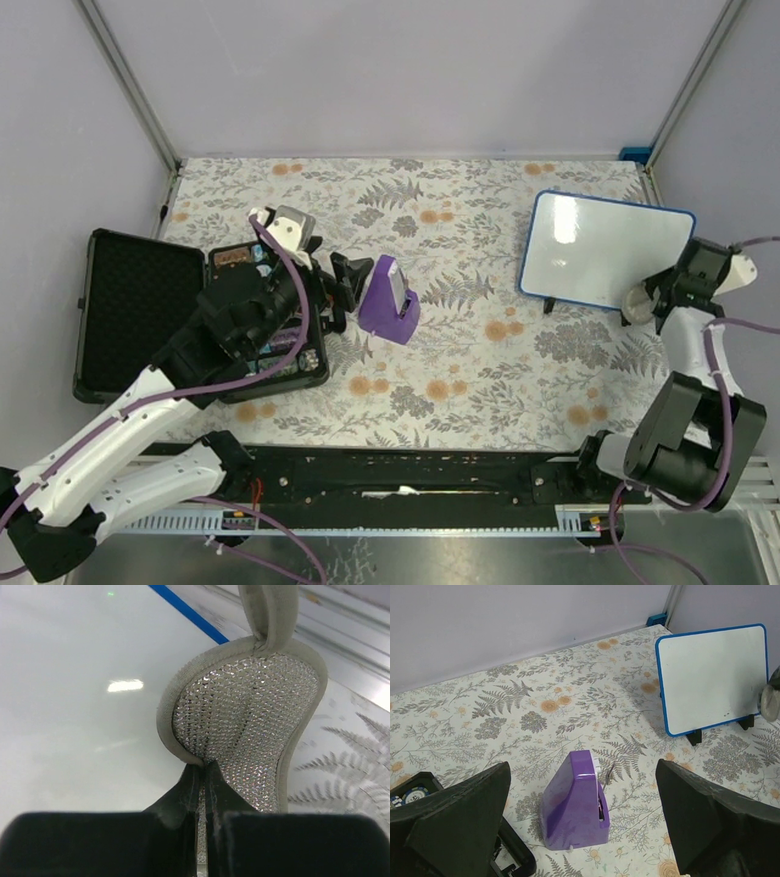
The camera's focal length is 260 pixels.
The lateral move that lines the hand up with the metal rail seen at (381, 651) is 147 mm to the right.
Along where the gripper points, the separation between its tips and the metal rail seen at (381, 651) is 108 mm.
